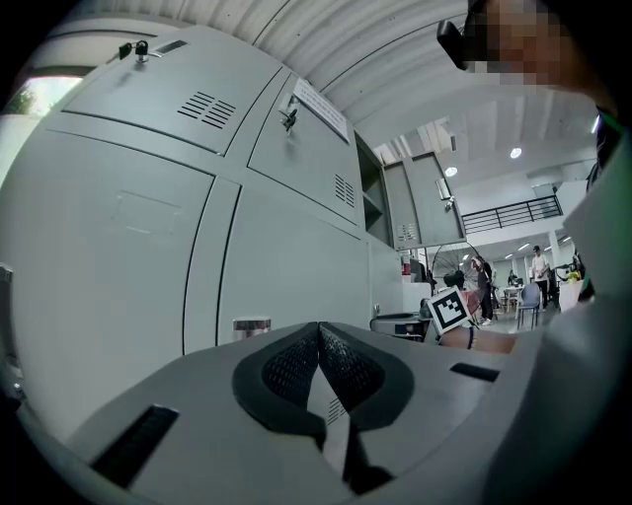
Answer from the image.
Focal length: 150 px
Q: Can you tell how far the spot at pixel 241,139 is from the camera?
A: approx. 0.161m
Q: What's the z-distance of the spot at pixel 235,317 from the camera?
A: approx. 0.133m
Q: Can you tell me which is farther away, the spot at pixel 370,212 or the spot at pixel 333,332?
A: the spot at pixel 370,212
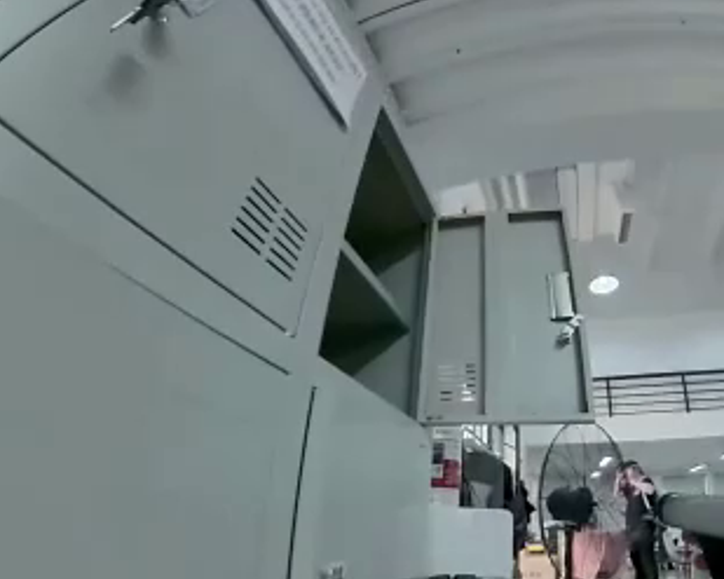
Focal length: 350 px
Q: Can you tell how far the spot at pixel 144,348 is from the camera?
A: approx. 0.187m
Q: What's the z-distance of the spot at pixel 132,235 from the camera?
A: approx. 0.197m
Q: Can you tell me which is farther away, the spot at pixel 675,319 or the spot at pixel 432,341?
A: the spot at pixel 675,319
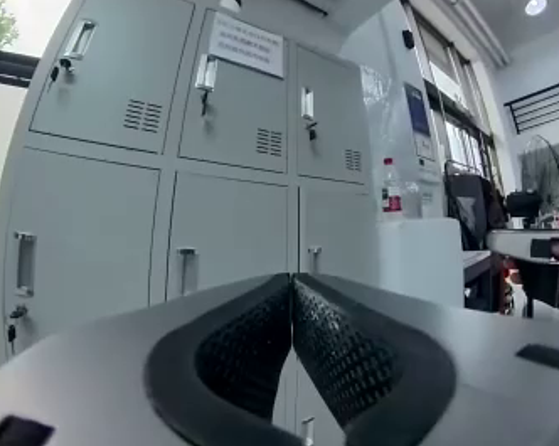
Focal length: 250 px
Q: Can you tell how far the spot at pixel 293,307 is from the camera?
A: approx. 0.114m
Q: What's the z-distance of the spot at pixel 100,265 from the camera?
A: approx. 0.412m
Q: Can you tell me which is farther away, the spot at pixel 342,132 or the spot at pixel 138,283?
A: the spot at pixel 342,132
